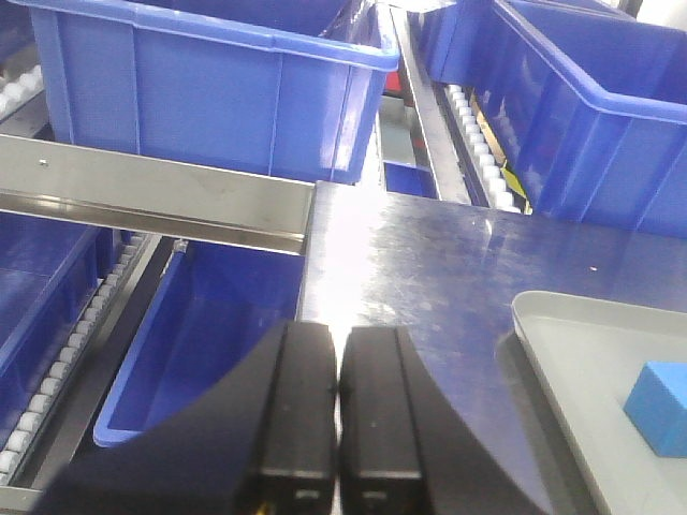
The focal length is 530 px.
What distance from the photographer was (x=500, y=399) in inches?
12.47

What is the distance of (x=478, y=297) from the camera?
411mm

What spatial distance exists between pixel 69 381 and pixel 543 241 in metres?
0.944

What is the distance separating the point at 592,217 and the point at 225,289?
87.7 cm

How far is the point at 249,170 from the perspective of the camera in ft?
1.862

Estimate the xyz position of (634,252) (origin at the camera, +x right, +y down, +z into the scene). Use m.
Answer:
(0.294, 0.021, 0.525)

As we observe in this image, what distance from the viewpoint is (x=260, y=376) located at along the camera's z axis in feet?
0.302

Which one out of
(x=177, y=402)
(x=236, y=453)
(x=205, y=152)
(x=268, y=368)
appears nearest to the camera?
(x=236, y=453)

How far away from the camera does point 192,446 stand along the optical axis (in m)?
0.069

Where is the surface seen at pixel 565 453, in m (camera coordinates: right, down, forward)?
(0.123, 0.119, 0.287)

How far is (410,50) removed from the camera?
3.504 ft

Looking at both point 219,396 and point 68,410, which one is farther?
point 68,410

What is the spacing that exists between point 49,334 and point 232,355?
35.1cm

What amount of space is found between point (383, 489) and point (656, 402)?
0.279 meters

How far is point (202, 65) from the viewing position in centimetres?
49.7

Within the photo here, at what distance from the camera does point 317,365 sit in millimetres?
99

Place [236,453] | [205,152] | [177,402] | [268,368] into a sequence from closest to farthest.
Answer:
[236,453]
[268,368]
[205,152]
[177,402]

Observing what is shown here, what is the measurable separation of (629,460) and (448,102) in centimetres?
70.0

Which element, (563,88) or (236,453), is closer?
(236,453)

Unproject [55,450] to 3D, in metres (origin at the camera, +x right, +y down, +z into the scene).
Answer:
(-0.464, 0.364, 0.886)

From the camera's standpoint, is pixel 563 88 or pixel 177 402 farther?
pixel 177 402

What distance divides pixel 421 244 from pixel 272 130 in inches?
7.53

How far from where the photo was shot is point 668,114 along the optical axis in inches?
19.60
